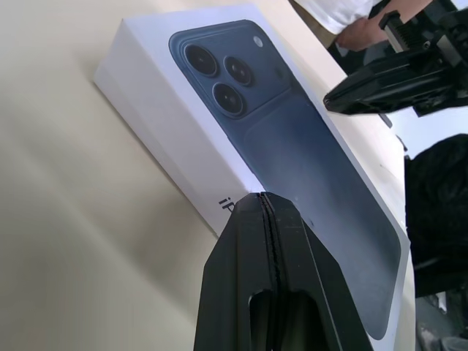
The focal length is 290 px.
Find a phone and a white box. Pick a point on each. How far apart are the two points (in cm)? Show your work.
Phone: pixel (231, 62), depth ≈ 12.8 cm
White box: pixel (139, 76), depth ≈ 10.9 cm
Gap in the image plane ≈ 3.7 cm
Depth gap = 12.8 - 10.9 = 1.9 cm
Total distance = sqrt(gap in the image plane^2 + depth gap^2) = sqrt(3.7^2 + 1.9^2) = 4.2 cm
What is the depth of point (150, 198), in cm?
11.5
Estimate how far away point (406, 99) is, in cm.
16.9
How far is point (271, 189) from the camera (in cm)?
10.8
